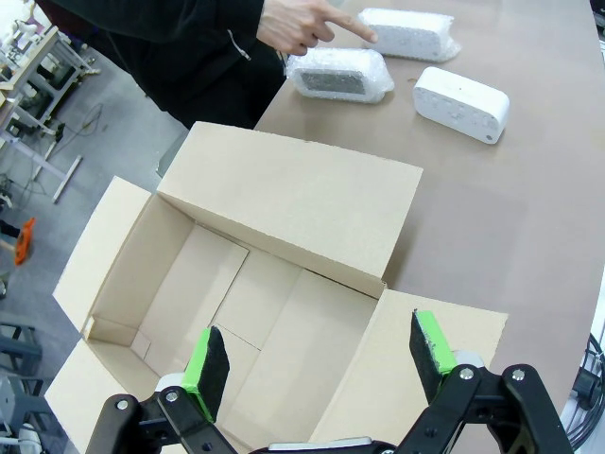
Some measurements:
What's nearer the camera in this picture, the cardboard box at pixel (x=285, y=209) or pixel (x=207, y=140)?
cardboard box at pixel (x=285, y=209)
I'm trying to figure out if pixel (x=405, y=237) or pixel (x=66, y=224) is closer to the camera. Which?
pixel (x=405, y=237)
So how far is the cardboard box at pixel (x=285, y=209) from pixel (x=561, y=286) (inches)?
13.8
Pixel (x=495, y=33) is how far from the camera (inches)?
19.8
